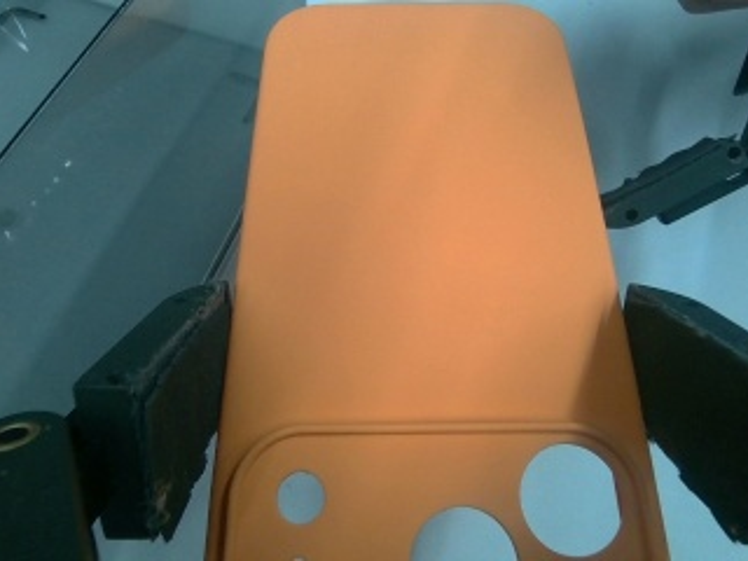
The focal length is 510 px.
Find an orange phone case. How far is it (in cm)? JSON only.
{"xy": [431, 361], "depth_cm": 8.3}
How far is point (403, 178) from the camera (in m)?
0.097
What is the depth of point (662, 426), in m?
0.079
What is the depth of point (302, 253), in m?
0.091
